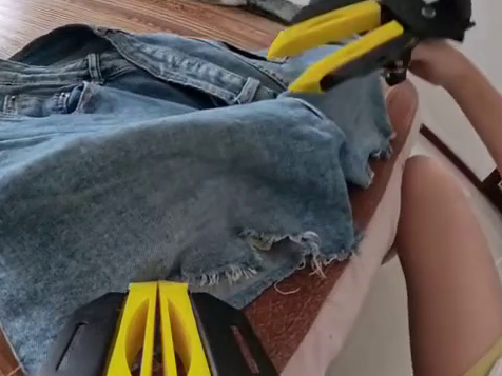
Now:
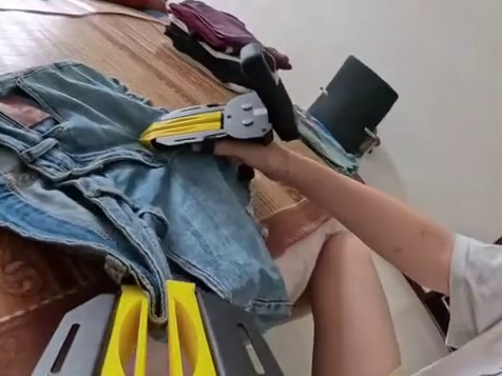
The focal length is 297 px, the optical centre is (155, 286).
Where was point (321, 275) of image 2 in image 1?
[408, 220]
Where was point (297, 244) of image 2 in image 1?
[380, 196]
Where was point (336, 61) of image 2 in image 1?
out of view
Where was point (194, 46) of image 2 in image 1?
out of view
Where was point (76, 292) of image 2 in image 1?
out of view
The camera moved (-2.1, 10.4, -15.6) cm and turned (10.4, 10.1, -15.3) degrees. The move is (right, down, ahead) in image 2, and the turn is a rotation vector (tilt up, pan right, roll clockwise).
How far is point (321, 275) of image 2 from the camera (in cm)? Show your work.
Match in image 1: (408, 220)
Lens distortion: too large to triangulate
Estimated depth: about 64.1 cm
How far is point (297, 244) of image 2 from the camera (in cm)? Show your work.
Match in image 1: (380, 196)
Lens distortion: too large to triangulate
Estimated depth: about 56.0 cm
